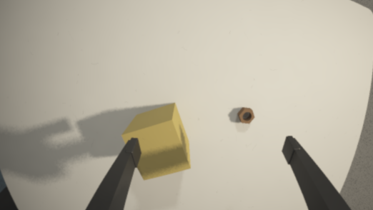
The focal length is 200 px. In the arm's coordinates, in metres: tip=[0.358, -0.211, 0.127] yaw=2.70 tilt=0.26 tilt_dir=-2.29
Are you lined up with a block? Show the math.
Block: pixel (160, 141)
Where the gripper would land: (203, 113)
Gap right in the image: about -0.040 m
Gap up in the image: about -0.006 m
Image right, in the arm's axes = (cos(yaw), sin(yaw)) = (cos(2.70), sin(2.70)) = (-0.904, 0.427)
Image up, in the arm's axes = (-sin(yaw), cos(yaw)) = (-0.427, -0.904)
Move = gap right * image right + gap up * image up = -0.040 * (-0.904, 0.427) + (-0.006) * (-0.427, -0.904) = (0.039, -0.012) m
Target = tip + move = (0.358, -0.211) + (0.039, -0.012) = (0.397, -0.223) m
Distance to move = sqrt(0.039^2 + (-0.012)^2) = 0.041 m
Lined up (within 0.02 m)? 0.041 >= 0.02, so no
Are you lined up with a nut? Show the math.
Nut: pixel (249, 118)
Where the gripper would land: (203, 113)
Gap right in the image: about 0.051 m
Gap up in the image: about -0.006 m
Image right, in the arm's axes = (cos(yaw), sin(yaw)) = (cos(2.70), sin(2.70)) = (-0.904, 0.427)
Image up, in the arm's axes = (-sin(yaw), cos(yaw)) = (-0.427, -0.904)
Move = gap right * image right + gap up * image up = 0.051 * (-0.904, 0.427) + (-0.006) * (-0.427, -0.904) = (-0.044, 0.027) m
Target = tip + move = (0.358, -0.211) + (-0.044, 0.027) = (0.314, -0.184) m
Distance to move = sqrt((-0.044)^2 + 0.027^2) = 0.052 m
Lined up (within 0.02 m)? 0.052 >= 0.02, so no
